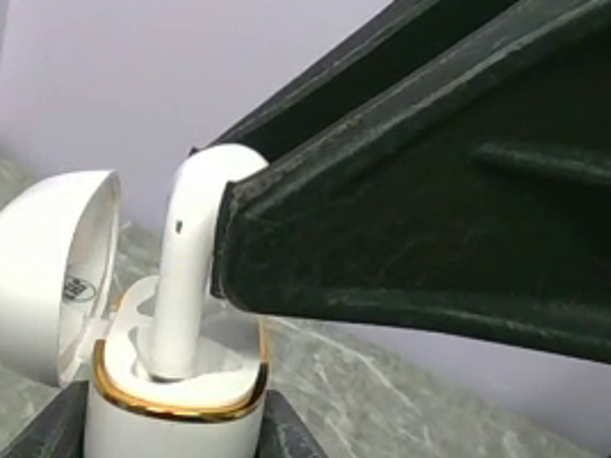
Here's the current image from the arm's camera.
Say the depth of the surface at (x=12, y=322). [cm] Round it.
Maybe 12 centimeters.
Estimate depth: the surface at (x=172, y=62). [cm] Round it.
It's roughly 86 centimeters from the lens.
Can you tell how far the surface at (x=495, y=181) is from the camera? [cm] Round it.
Around 12 centimeters.
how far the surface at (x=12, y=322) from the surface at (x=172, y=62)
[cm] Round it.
Best guess: 76 centimeters.
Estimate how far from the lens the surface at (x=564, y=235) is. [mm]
Its depth is about 121 millimeters.
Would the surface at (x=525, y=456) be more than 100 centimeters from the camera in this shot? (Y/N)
N.
